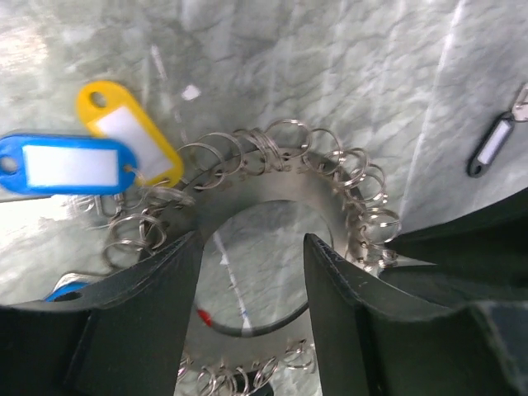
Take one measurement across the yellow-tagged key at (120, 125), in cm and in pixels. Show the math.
Real size ~ 4.8 cm
Endpoints: (87, 84), (168, 185)
Apparent size = sqrt((168 - 87)**2 + (185 - 84)**2) = 129 px
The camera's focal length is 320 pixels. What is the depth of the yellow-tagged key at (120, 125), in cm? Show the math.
Depth = focal length * real size / apparent size = 320 * 4.8 / 129 = 11.9 cm
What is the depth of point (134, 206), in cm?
13.9
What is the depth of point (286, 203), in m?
0.172
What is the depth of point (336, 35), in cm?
14.9
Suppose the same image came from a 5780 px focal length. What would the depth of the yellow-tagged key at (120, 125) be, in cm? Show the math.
Depth = focal length * real size / apparent size = 5780 * 4.8 / 129 = 215.1 cm
